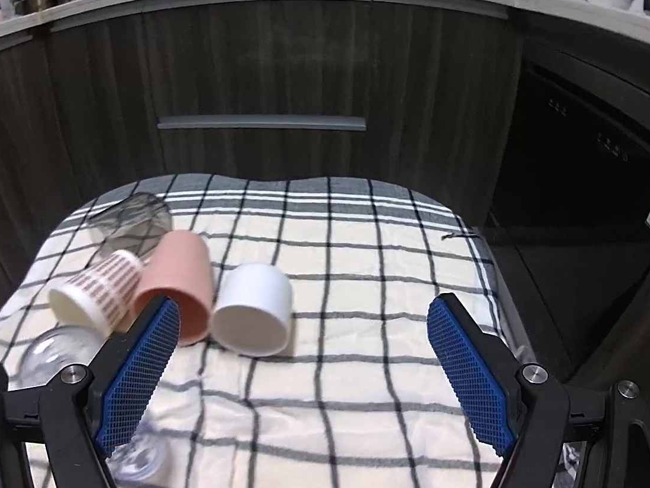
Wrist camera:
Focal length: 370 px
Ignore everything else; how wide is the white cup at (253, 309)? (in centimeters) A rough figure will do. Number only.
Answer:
6
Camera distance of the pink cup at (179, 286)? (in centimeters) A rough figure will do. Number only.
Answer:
29
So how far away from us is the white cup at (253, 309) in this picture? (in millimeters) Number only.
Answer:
276
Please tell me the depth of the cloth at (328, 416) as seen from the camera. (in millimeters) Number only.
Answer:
254
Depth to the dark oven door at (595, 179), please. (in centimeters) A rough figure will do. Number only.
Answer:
52
